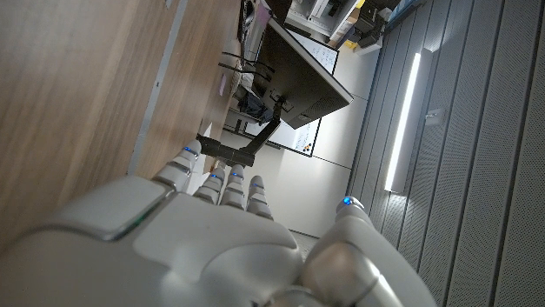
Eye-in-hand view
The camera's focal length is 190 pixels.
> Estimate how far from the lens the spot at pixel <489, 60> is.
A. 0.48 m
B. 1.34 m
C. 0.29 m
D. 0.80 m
B.
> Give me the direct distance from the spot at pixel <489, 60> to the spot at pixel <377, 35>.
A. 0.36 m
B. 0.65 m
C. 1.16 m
C.
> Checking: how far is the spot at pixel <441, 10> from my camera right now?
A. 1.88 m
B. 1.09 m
A.
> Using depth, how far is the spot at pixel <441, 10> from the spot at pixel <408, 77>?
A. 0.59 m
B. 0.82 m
A.
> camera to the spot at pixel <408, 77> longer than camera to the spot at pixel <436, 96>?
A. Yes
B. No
A.
